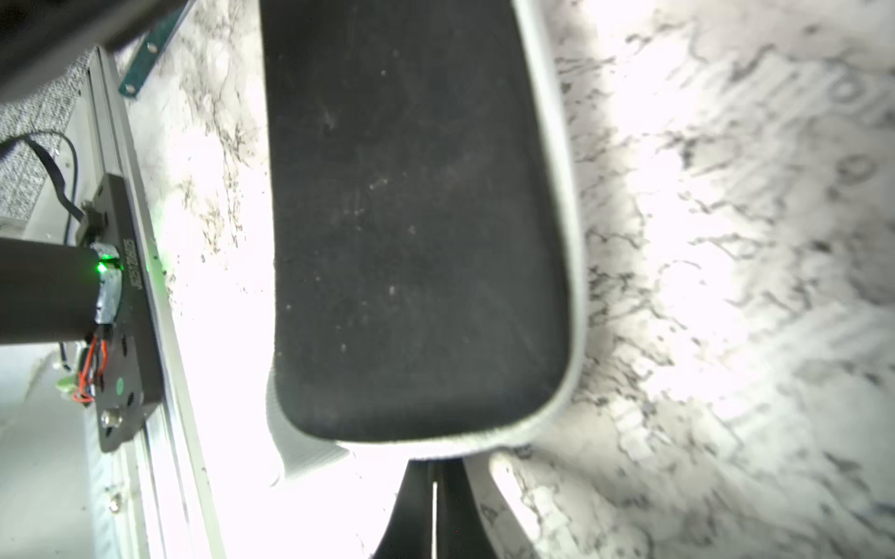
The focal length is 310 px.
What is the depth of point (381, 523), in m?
0.11
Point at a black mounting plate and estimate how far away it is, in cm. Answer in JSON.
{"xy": [128, 394], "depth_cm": 19.1}
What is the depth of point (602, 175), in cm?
8.8
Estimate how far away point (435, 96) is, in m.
0.09
